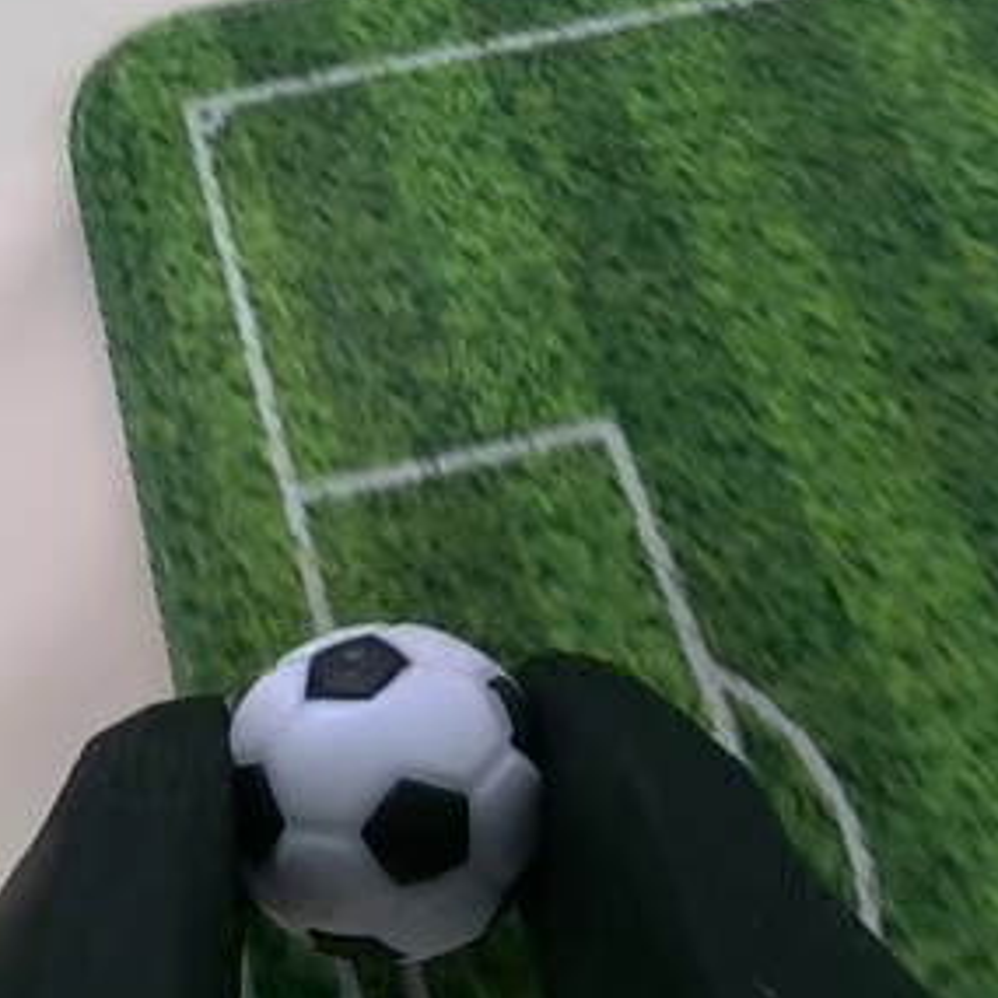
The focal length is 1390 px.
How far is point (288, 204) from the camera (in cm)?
13.5
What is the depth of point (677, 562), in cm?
12.0
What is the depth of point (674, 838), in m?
0.07
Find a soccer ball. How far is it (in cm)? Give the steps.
Location: (383, 789)
Edge pixels: (369, 625), (409, 965)
Size in the image = √((409 - 369)² + (965 - 625)²) = 342 px
Physical size ≈ 2.2 cm
Distance from the camera = focal length × physical size / size in the image = 1390 × 2.2 / 342 = 8.9 cm
